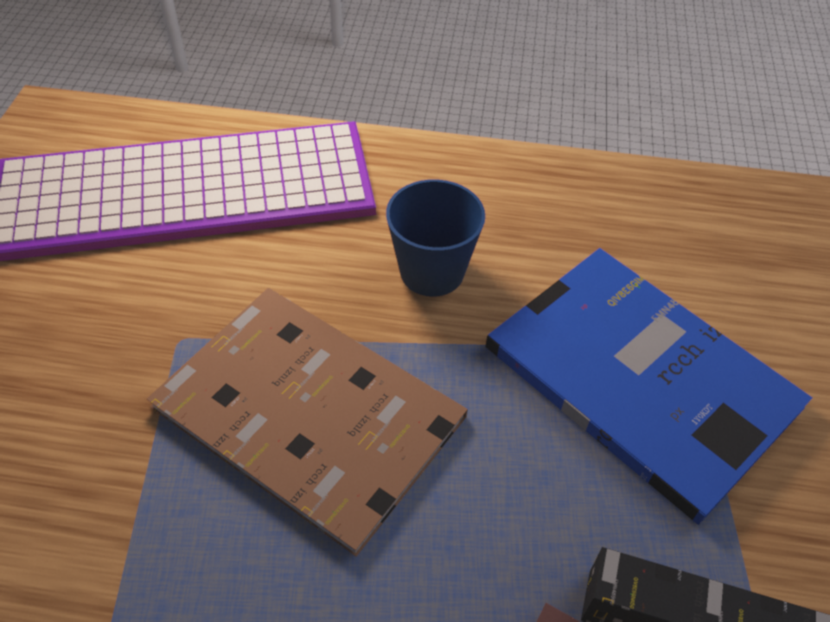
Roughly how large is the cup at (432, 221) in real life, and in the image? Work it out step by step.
True size ≈ 9.9 cm
Opposite edges: (408, 287), (448, 181)
Size in pixels = sqrt((448 - 408)^2 + (287 - 181)^2) = 113 px
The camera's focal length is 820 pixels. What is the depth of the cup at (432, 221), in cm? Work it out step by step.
Depth = focal length * true size / size in pixels = 820 * 9.9 / 113 = 71.8 cm
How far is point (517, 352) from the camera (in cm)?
67.7
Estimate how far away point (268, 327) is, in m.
0.691
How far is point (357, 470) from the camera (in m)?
0.611
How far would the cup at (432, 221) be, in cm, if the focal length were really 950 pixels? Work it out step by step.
Depth = focal length * true size / size in pixels = 950 * 9.9 / 113 = 83.2 cm
